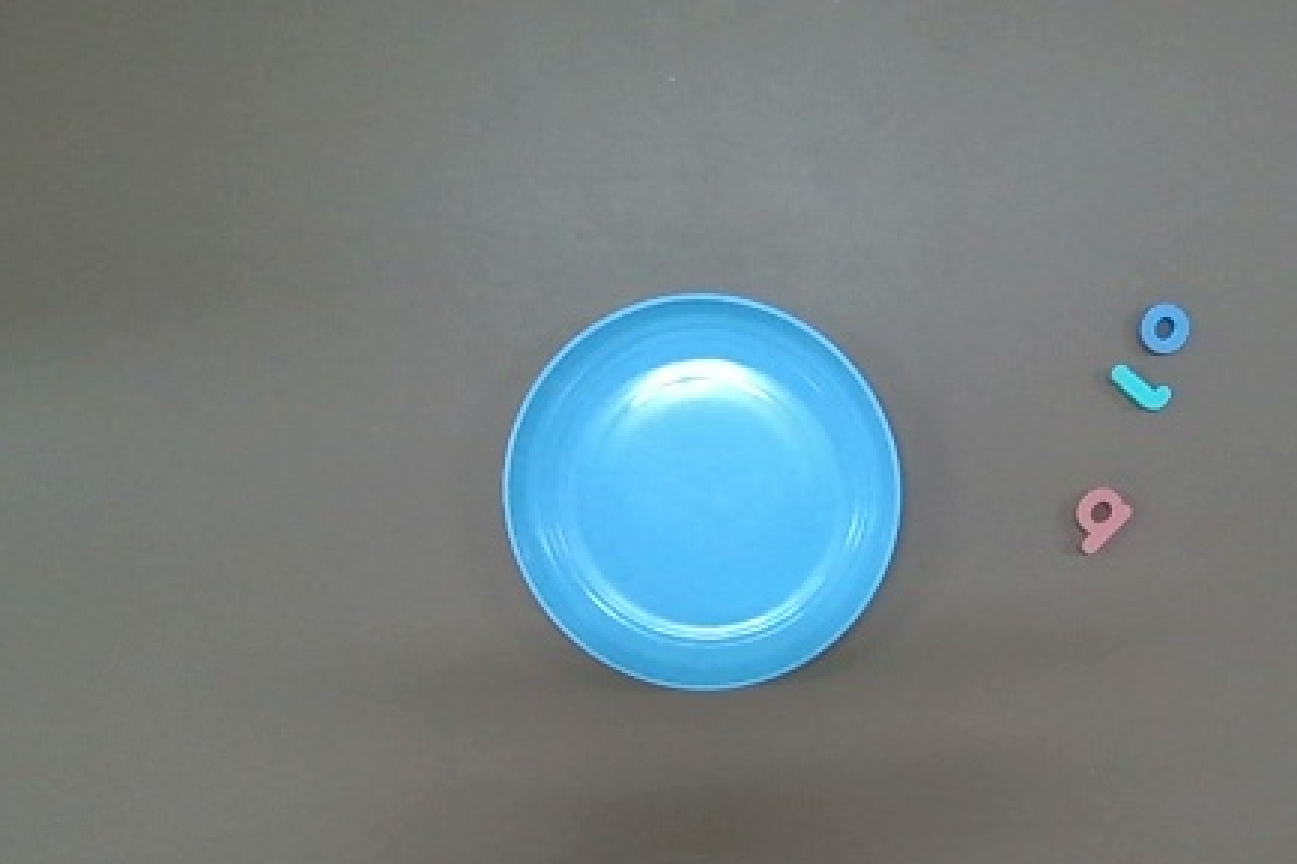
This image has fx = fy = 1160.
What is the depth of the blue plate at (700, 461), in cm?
58.1
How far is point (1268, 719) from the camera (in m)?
0.631
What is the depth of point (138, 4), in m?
0.553
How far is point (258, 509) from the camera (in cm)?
59.9
